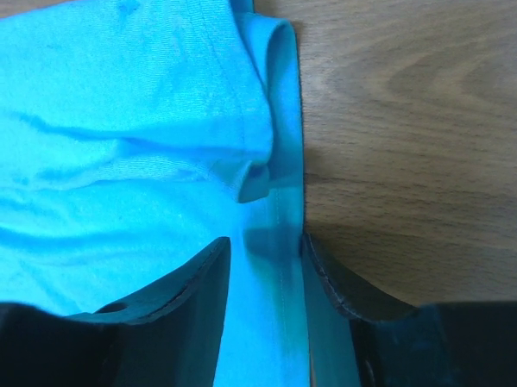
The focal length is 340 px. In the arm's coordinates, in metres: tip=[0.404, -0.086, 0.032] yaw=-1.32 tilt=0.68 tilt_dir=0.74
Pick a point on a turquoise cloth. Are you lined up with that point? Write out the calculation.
Turquoise cloth: pixel (150, 111)
Where the gripper would land if lowered straight down: (267, 241)
Offset right in the picture ≈ -0.051 m
Offset up in the picture ≈ 0.056 m
Picture right, in the arm's axes = (cos(yaw), sin(yaw)) = (cos(-1.32), sin(-1.32)) = (0.248, -0.969)
Picture up, in the arm's axes = (-sin(yaw), cos(yaw)) = (0.969, 0.248)
Move = offset right × picture right + offset up × picture up = -0.051 × (0.248, -0.969) + 0.056 × (0.969, 0.248) = (0.042, 0.063) m
Target = tip + move = (0.404, -0.086) + (0.042, 0.063) = (0.446, -0.023) m
Distance to move = √(0.042² + 0.063²) = 0.076 m
Lined up (within 0.02 m)? 0.076 ≥ 0.02, so no
